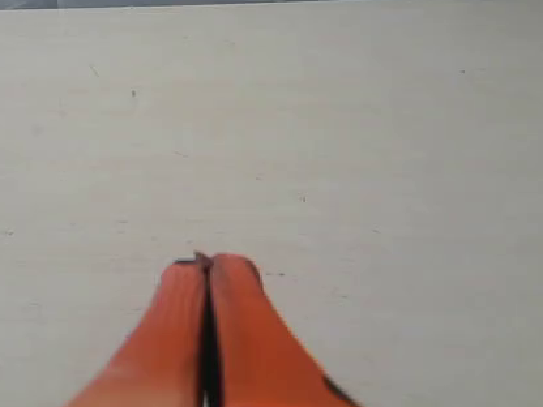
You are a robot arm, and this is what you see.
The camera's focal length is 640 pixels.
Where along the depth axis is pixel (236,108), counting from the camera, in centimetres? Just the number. 49.6
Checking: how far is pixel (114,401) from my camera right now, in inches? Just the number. 2.9
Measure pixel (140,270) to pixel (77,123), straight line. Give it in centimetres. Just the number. 16.7
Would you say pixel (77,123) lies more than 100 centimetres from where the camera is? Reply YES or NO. NO
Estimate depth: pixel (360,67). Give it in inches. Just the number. 21.6
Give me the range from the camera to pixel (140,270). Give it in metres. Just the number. 0.365
